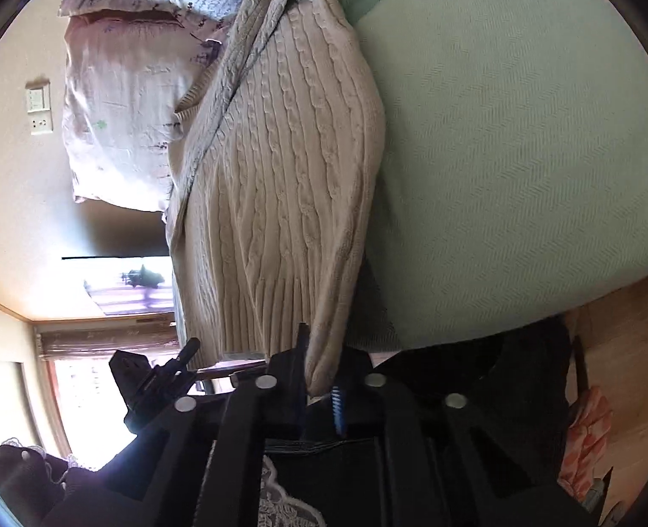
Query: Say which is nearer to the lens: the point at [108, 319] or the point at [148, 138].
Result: The point at [148, 138]
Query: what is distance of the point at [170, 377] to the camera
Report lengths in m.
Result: 0.306m
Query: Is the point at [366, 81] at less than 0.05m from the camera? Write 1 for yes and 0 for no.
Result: 0
